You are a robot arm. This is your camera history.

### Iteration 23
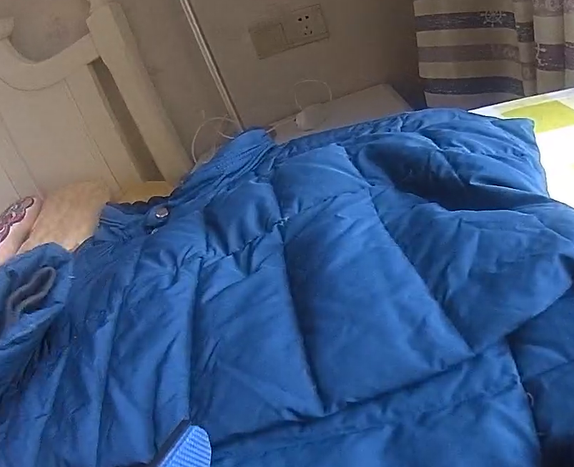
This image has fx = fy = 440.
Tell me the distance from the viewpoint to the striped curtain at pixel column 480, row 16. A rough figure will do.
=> 64 centimetres
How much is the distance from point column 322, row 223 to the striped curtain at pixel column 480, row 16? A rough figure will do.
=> 64 centimetres
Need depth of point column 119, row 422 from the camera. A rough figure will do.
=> 16 centimetres
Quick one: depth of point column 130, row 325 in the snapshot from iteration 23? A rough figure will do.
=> 21 centimetres
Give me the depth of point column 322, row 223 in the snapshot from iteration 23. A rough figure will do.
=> 21 centimetres

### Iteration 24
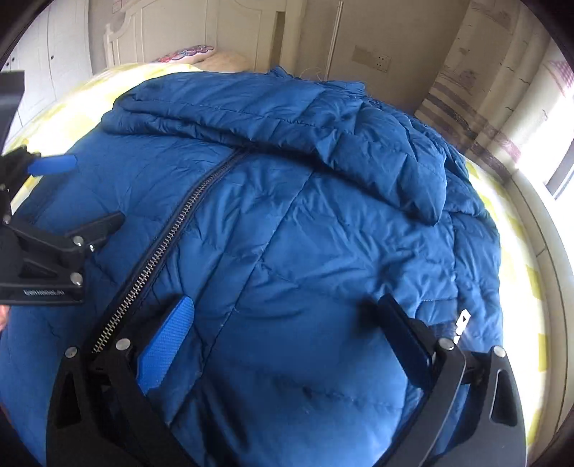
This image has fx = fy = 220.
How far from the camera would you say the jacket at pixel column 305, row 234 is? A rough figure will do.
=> 13 centimetres
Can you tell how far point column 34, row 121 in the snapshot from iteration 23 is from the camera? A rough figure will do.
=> 103 centimetres
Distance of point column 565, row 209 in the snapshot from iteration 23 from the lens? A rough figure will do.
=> 15 centimetres
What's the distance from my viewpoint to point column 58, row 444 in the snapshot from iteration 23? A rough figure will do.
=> 17 centimetres
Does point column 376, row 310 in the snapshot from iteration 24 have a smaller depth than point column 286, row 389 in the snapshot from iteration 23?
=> Yes
